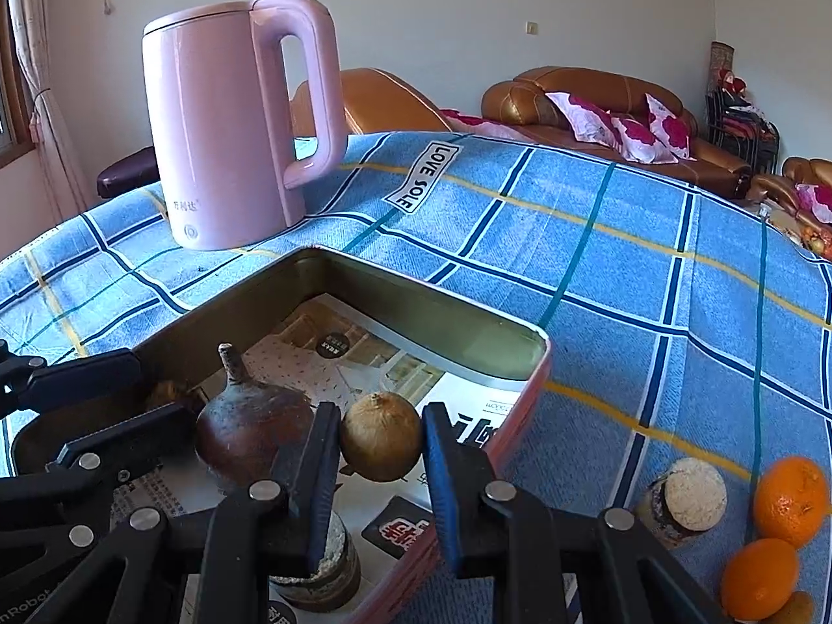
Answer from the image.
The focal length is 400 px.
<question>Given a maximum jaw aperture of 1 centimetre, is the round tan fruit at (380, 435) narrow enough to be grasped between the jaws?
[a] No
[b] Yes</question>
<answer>a</answer>
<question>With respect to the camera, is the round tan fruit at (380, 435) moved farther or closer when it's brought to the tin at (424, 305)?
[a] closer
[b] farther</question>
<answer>b</answer>
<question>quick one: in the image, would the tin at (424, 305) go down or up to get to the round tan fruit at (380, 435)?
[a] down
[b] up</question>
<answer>a</answer>
